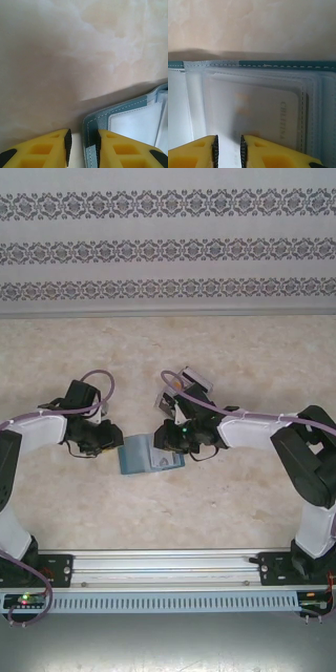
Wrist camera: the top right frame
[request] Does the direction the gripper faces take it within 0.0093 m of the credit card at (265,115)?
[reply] No.
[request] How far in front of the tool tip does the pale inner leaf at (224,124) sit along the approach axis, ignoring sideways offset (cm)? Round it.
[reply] Around 2 cm.
